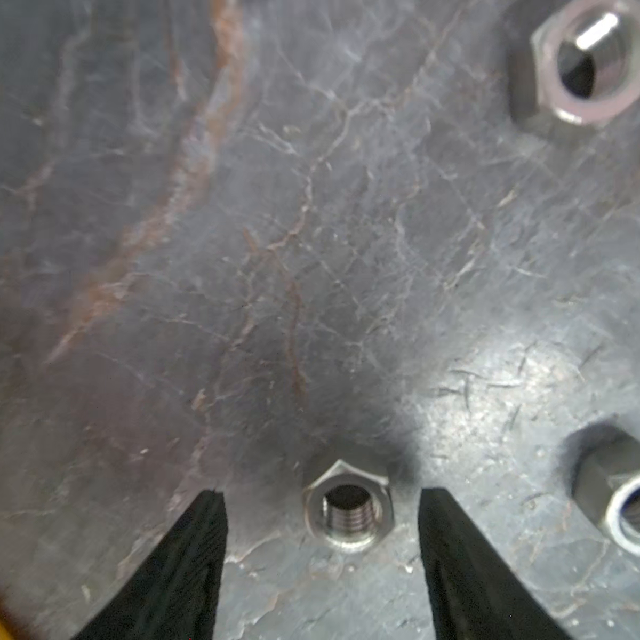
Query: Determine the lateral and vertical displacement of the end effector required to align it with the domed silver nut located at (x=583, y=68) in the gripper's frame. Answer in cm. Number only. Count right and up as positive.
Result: [6.1, 9.8]
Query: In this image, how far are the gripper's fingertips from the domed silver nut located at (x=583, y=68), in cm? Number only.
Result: 12.0
